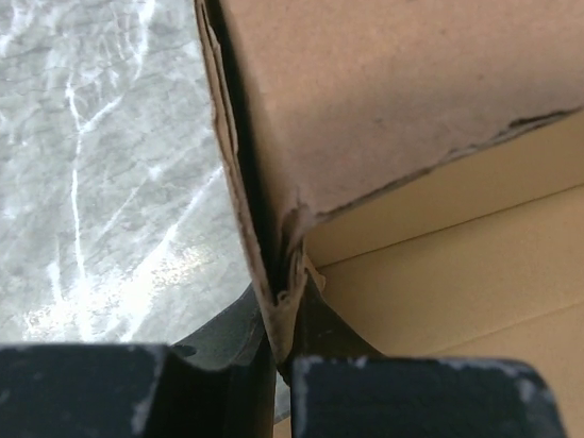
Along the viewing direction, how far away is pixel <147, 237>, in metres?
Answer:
0.22 m.
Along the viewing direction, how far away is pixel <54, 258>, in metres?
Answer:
0.22 m.
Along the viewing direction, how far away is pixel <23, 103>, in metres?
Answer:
0.23 m.
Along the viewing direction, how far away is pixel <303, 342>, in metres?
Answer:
0.08 m.
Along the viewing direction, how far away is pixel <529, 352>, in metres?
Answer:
0.21 m.
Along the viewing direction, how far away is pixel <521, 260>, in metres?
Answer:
0.22 m.
